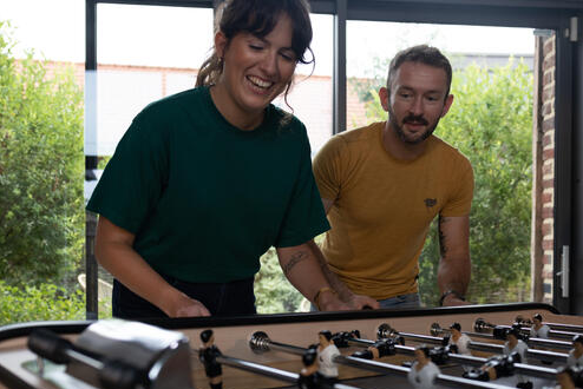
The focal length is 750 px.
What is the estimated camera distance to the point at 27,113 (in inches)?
133

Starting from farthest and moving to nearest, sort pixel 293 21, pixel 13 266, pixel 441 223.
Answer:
1. pixel 13 266
2. pixel 441 223
3. pixel 293 21

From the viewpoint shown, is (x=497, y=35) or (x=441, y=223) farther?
(x=497, y=35)

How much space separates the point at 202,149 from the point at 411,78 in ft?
3.08

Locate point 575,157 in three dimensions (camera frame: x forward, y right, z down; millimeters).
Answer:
(3762, 1428, -187)

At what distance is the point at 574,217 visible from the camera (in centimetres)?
374

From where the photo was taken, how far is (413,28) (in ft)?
12.1

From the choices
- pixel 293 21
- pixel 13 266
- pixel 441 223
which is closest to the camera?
pixel 293 21

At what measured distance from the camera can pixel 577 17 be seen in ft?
12.4

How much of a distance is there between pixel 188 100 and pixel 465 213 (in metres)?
1.30

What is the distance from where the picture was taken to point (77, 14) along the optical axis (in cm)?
337

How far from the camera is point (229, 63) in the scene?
185 centimetres

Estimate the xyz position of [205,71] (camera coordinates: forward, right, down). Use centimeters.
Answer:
(202, -23, -33)

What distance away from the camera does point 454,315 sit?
6.16 feet

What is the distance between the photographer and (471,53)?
3.79m

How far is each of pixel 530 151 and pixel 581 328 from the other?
218 centimetres

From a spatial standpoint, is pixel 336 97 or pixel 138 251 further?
pixel 336 97

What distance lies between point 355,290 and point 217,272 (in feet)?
2.63

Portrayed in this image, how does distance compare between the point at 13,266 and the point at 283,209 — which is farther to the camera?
the point at 13,266

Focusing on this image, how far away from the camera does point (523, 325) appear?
182cm

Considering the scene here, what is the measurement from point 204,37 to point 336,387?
8.73 feet

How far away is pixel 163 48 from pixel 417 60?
4.52 feet

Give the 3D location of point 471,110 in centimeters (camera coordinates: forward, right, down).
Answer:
(383, 92, -43)
